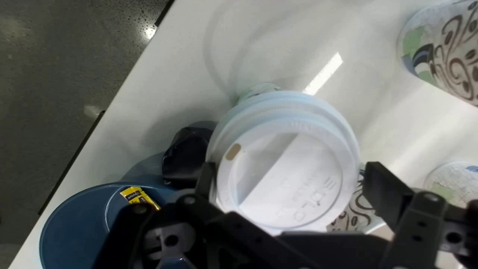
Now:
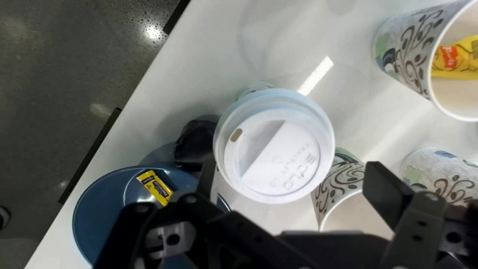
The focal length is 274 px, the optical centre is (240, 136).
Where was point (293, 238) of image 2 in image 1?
on the gripper
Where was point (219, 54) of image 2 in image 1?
[218, 50]
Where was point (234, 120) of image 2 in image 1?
[235, 132]
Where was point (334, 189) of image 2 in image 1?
[357, 216]
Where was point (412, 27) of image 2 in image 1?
[458, 17]
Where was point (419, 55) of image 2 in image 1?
[473, 51]
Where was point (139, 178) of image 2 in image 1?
[123, 193]
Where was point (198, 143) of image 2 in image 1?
[190, 155]
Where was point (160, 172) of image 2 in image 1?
[146, 188]
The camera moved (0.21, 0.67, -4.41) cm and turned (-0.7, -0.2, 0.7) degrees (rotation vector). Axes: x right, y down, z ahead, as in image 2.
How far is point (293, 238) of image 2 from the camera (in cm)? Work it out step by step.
Match in image 1: it moves with the camera, so can't triangulate
Estimated depth ~ 9.4 cm
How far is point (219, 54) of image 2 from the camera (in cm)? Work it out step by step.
Match in image 1: (218, 50)
Lens distortion: small
With the camera's turn undone = (218, 50) rotated by (0.7, 0.2, -0.7) degrees = (218, 47)
Disparity in y = 47 - 54 = -7 px, too small to triangulate
Estimated depth ~ 28.4 cm
